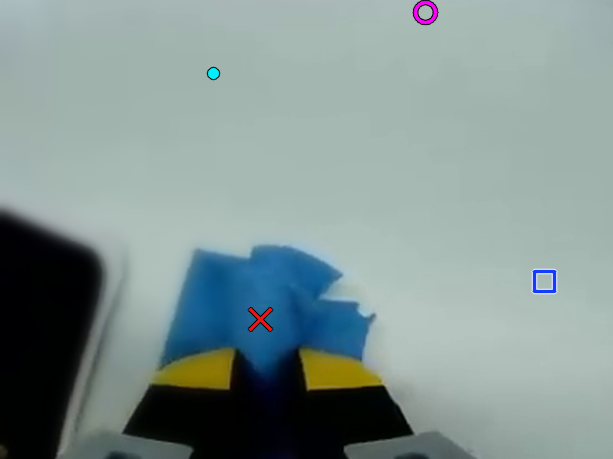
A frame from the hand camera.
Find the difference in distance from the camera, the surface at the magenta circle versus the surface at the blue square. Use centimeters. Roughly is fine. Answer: 6
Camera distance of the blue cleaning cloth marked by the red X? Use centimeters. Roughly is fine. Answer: 11
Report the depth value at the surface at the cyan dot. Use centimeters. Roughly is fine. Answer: 18
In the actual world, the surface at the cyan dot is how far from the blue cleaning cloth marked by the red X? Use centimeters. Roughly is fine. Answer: 15
